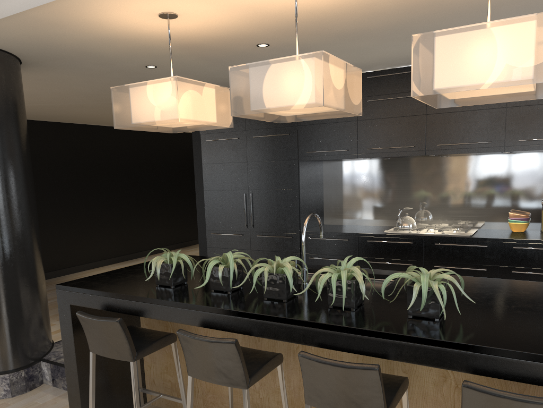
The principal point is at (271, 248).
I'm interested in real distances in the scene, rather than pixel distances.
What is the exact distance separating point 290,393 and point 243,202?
3.37 m

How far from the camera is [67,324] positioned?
304 cm

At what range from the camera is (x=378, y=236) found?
5105 millimetres

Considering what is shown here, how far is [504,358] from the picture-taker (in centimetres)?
173

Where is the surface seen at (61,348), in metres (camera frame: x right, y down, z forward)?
(-1.91, 0.90, 4.27)

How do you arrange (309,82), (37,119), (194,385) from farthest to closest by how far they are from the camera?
1. (37,119)
2. (194,385)
3. (309,82)

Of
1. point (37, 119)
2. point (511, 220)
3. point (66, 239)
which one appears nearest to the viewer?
point (511, 220)

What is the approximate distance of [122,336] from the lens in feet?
8.76

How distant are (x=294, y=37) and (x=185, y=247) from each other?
326 inches

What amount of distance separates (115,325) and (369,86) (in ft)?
11.9

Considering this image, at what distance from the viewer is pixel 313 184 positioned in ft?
19.1

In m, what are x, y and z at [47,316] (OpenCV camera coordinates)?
(-2.02, 0.61, 4.23)

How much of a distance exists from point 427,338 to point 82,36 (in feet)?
10.1

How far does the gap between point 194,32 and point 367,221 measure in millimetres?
3295

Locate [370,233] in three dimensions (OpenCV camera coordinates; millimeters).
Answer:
(1089, -170, 5156)

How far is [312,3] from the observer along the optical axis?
284cm

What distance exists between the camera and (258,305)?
2.40 m

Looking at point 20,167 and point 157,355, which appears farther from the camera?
point 20,167

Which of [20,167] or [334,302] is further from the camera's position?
[20,167]

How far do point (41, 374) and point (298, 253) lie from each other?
2998 millimetres

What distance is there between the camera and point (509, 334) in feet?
6.15

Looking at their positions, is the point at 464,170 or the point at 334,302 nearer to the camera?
the point at 334,302

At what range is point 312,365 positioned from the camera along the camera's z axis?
6.64 ft
